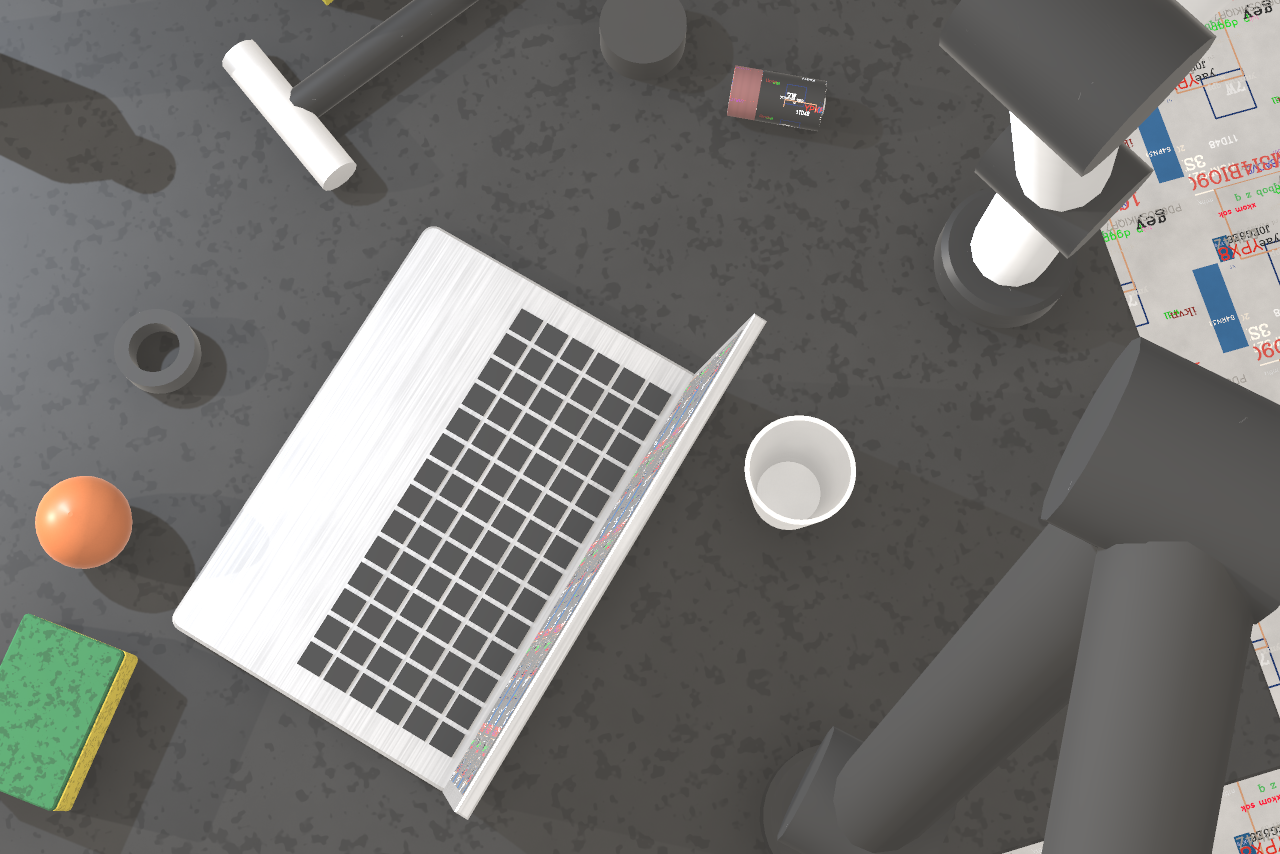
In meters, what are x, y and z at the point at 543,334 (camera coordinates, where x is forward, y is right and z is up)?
(1.133, -0.062, 0.059)

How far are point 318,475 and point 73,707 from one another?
7.87 inches

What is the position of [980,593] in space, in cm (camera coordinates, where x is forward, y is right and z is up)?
(111.3, 21.3, -10.4)

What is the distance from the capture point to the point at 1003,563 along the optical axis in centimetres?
111.7

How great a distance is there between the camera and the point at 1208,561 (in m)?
0.536

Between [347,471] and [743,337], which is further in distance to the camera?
[347,471]

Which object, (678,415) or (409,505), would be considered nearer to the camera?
(678,415)

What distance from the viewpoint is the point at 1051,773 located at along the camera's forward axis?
108.9 cm

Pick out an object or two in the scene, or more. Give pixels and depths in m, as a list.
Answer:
- cup [799,472]: 1.124 m
- cap [642,36]: 1.164 m

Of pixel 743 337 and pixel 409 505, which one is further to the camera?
pixel 409 505

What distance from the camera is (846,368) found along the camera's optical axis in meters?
1.144

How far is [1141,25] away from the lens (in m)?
0.611

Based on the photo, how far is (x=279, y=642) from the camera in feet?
3.570

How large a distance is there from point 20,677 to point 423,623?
24.0 centimetres

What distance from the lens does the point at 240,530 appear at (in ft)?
3.620

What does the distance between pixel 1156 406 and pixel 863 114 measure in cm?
68.0

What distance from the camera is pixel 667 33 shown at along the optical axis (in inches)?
45.86

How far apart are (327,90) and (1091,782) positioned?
775mm
